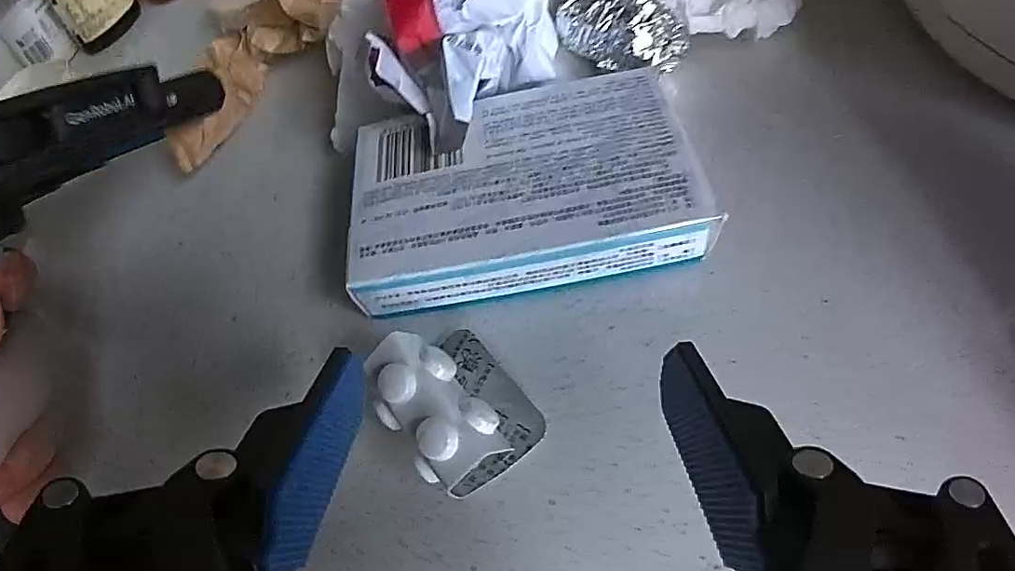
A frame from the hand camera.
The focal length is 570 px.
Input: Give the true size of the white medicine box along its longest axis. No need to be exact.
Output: about 4 inches
